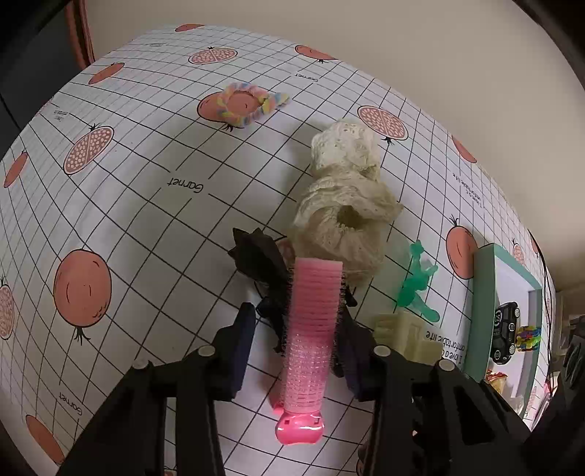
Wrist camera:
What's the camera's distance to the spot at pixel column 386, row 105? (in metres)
0.243 m

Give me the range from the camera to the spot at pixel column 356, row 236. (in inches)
5.4 in

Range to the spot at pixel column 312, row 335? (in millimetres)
98 mm

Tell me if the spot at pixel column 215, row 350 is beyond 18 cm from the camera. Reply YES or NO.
NO

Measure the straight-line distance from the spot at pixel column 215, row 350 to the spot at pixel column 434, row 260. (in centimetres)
19.7 cm

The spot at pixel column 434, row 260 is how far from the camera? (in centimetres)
18.1 cm

